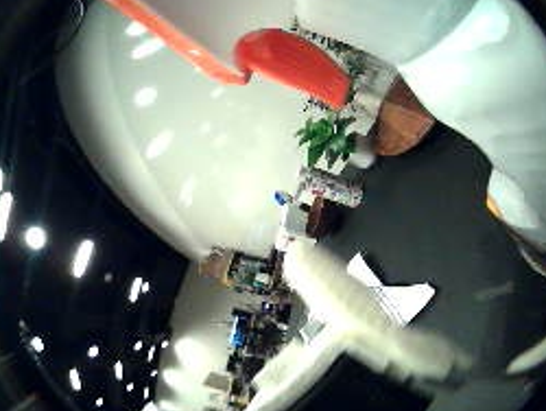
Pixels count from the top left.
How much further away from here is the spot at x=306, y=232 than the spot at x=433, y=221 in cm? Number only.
47.3

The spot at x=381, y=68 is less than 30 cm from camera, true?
no

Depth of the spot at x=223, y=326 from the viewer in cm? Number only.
481.9

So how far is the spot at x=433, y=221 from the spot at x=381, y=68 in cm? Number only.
51.1

